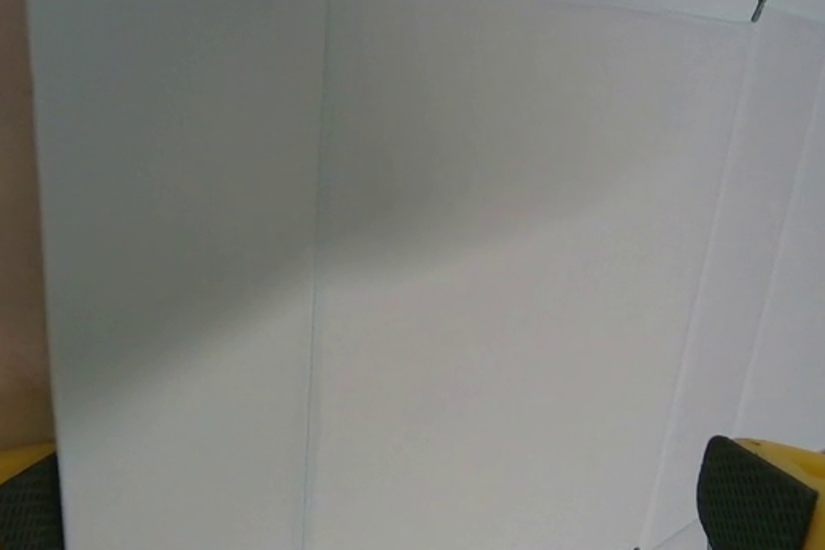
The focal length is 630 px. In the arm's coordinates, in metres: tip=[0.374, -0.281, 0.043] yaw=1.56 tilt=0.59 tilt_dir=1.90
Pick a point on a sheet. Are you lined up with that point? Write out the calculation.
Sheet: pixel (531, 251)
Where the gripper would land: (343, 418)
Error right in the picture ≈ 0.042 m
Error up in the picture ≈ 0.022 m
Picture right, in the arm's axes = (cos(yaw), sin(yaw)) = (cos(1.56), sin(1.56)) = (0.011, 1.000)
Picture up, in the arm's axes = (-sin(yaw), cos(yaw)) = (-1.000, 0.011)
Move = error right × picture right + error up × picture up = 0.042 × (0.011, 1.000) + 0.022 × (-1.000, 0.011) = (-0.022, 0.042) m
Target = tip + move = (0.374, -0.281) + (-0.022, 0.042) = (0.352, -0.239) m
Distance to move = √((-0.022)² + 0.042²) = 0.047 m
Lined up (within 0.02 m)? 0.047 ≥ 0.02, so no
